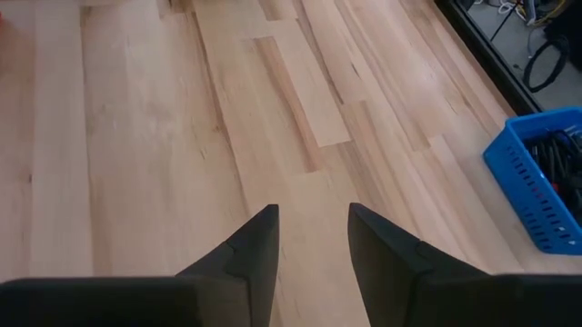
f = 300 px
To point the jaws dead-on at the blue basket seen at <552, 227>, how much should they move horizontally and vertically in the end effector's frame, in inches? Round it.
right by 10 in, down by 4 in
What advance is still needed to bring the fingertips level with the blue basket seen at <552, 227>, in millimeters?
155 mm
